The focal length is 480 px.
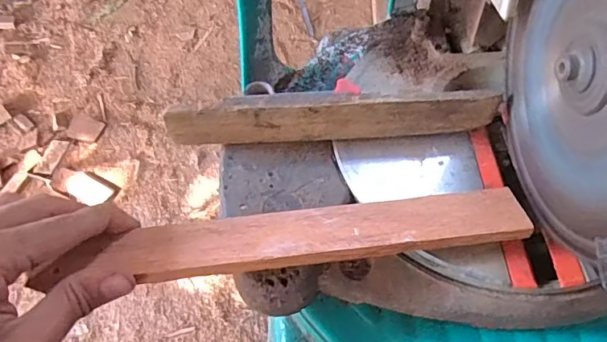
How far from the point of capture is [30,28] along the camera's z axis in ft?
4.045

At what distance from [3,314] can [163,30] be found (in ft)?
3.722

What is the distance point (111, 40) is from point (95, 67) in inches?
3.89

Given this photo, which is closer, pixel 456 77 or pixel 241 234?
pixel 241 234

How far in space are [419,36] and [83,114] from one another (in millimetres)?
908

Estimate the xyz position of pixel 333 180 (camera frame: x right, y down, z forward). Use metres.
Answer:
(0.020, 0.006, 0.316)

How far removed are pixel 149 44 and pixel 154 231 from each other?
1039mm

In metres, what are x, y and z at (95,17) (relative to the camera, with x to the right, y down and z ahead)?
(-0.552, -0.407, 1.268)

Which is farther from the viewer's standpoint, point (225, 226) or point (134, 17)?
point (134, 17)

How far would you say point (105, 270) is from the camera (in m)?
0.247

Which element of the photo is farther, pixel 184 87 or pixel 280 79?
pixel 184 87

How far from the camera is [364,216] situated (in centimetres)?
28.3

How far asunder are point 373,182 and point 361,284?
0.066m

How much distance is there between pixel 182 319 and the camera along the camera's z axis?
764 mm

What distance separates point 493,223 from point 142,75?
103.6 centimetres

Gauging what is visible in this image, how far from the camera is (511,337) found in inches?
11.78

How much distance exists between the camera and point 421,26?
37.5 centimetres

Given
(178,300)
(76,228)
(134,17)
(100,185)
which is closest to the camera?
(76,228)

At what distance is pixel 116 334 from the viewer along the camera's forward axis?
0.764m

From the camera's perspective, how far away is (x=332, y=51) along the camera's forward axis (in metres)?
0.454

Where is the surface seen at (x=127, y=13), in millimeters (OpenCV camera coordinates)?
(-470, -420, 1276)

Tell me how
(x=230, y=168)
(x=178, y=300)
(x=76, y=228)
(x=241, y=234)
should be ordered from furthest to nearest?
(x=178, y=300)
(x=230, y=168)
(x=241, y=234)
(x=76, y=228)

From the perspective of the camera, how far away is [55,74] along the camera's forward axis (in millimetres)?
1146
